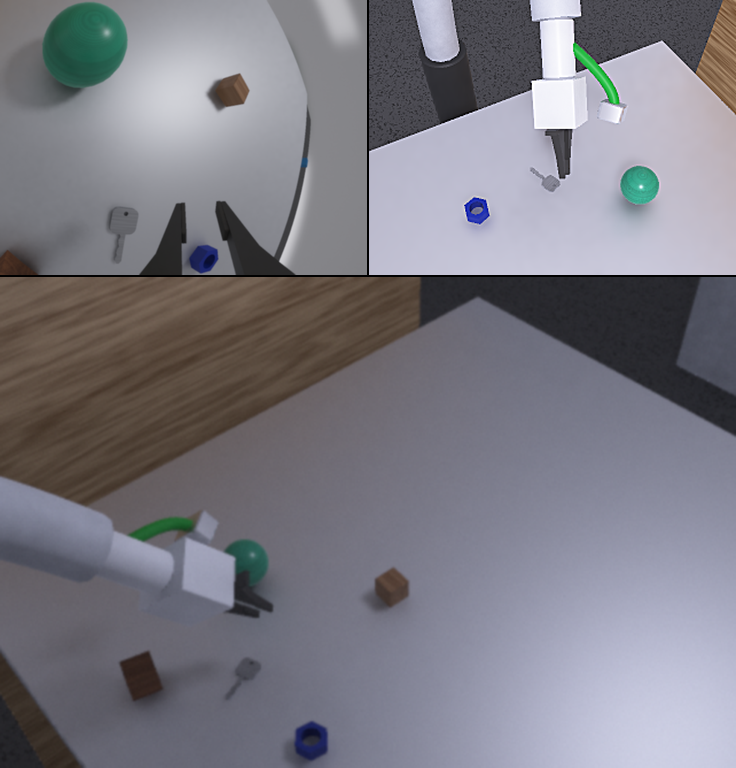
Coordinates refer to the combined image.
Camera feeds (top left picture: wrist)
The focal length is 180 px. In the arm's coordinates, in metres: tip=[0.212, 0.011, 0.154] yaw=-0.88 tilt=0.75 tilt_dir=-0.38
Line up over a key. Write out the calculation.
Key: pixel (122, 226)
Going straight down, the gripper lands at: (141, 184)
Error right in the picture ≈ -0.022 m
Error up in the picture ≈ -0.033 m
Picture right, in the arm's axes = (cos(yaw), sin(yaw)) = (cos(-0.88), sin(-0.88)) = (0.637, -0.771)
Picture up, in the arm's axes = (-sin(yaw), cos(yaw)) = (0.771, 0.637)
Move = error right × picture right + error up × picture up = -0.022 × (0.637, -0.771) + (-0.033) × (0.771, 0.637) = (-0.039, -0.004) m
New position = tip + move = (0.212, 0.011) + (-0.039, -0.004) = (0.173, 0.007) m
Length of the move = √((-0.039)² + (-0.004)²) = 0.039 m
Lined up before the move (within 0.02 m)? 0.039 ≥ 0.02, so no
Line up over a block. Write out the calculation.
Block: pixel (233, 90)
Going straight down, the gripper lands at: (141, 184)
Error right in the picture ≈ 0.105 m
Error up in the picture ≈ 0.094 m
Picture right, in the arm's axes = (cos(yaw), sin(yaw)) = (cos(-0.88), sin(-0.88)) = (0.637, -0.771)
Picture up, in the arm's axes = (-sin(yaw), cos(yaw)) = (0.771, 0.637)
Move = error right × picture right + error up × picture up = 0.105 × (0.637, -0.771) + 0.094 × (0.771, 0.637) = (0.139, -0.021) m
New position = tip + move = (0.212, 0.011) + (0.139, -0.021) = (0.351, -0.010) m
Length of the move = √(0.139² + (-0.021)²) = 0.141 m
Lined up before the move (within 0.02 m)? 0.141 ≥ 0.02, so no
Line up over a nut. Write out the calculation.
Nut: pixel (201, 257)
Going straight down, the gripper lands at: (141, 184)
Error right in the picture ≈ 0.059 m
Error up in the picture ≈ -0.097 m
Picture right, in the arm's axes = (cos(yaw), sin(yaw)) = (cos(-0.88), sin(-0.88)) = (0.637, -0.771)
Picture up, in the arm's axes = (-sin(yaw), cos(yaw)) = (0.771, 0.637)
Move = error right × picture right + error up × picture up = 0.059 × (0.637, -0.771) + (-0.097) × (0.771, 0.637) = (-0.037, -0.107) m
New position = tip + move = (0.212, 0.011) + (-0.037, -0.107) = (0.175, -0.096) m
Length of the move = √((-0.037)² + (-0.107)²) = 0.113 m
Lined up before the move (within 0.02 m)? 0.113 ≥ 0.02, so no
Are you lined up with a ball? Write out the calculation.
Ball: pixel (85, 44)
Going straight down, the gripper lands at: (141, 184)
Error right in the picture ≈ -0.058 m
Error up in the picture ≈ 0.083 m
Picture right, in the arm's axes = (cos(yaw), sin(yaw)) = (cos(-0.88), sin(-0.88)) = (0.637, -0.771)
Picture up, in the arm's axes = (-sin(yaw), cos(yaw)) = (0.771, 0.637)
Move = error right × picture right + error up × picture up = -0.058 × (0.637, -0.771) + 0.083 × (0.771, 0.637) = (0.027, 0.098) m
New position = tip + move = (0.212, 0.011) + (0.027, 0.098) = (0.239, 0.109) m
Length of the move = √(0.027² + 0.098²) = 0.102 m
Lined up (within 0.02 m)? 0.102 ≥ 0.02, so no
